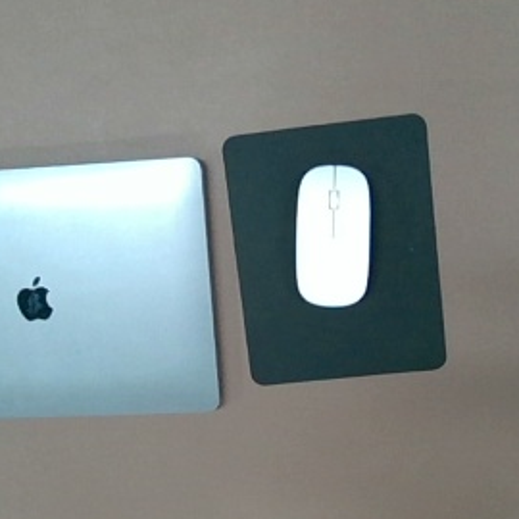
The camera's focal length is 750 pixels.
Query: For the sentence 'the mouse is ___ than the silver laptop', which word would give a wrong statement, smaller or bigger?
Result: Bigger.
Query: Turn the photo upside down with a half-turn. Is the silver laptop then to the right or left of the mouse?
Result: Right.
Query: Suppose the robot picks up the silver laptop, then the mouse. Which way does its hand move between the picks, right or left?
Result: Right.
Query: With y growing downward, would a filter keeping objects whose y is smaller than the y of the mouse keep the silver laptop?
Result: No.
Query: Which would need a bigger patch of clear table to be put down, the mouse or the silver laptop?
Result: The silver laptop.
